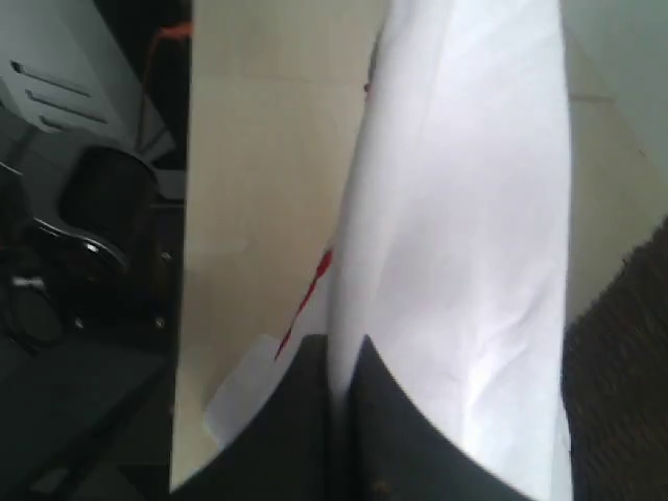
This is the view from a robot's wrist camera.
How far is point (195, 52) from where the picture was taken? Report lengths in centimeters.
Roughly 74.7cm from the viewpoint.
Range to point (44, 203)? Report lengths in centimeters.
About 38.3cm.
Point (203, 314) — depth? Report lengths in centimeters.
About 53.5cm from the camera.
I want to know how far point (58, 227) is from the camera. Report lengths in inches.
Roughly 15.3in.
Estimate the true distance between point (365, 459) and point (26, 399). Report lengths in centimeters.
Roughly 49.1cm in a straight line.
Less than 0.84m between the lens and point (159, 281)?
Yes
